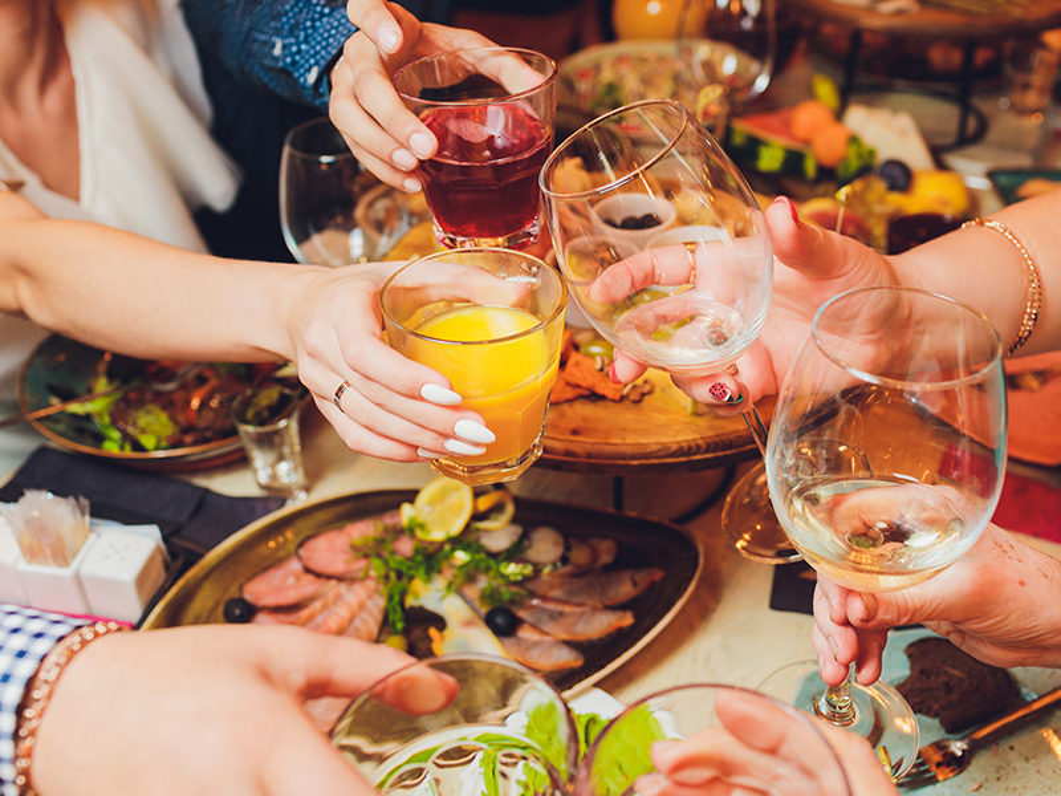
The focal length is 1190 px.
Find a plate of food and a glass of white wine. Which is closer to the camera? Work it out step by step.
Plate of food: at (454, 579), depth ≈ 67.2 cm
Glass of white wine: at (895, 474), depth ≈ 48.8 cm
Compare the depths: 48.8 < 67.2
Closer: glass of white wine
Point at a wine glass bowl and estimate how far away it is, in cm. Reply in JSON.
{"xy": [687, 264], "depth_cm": 54.5}
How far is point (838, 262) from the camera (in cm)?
58.7
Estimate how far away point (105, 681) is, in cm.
45.3
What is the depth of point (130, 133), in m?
0.905
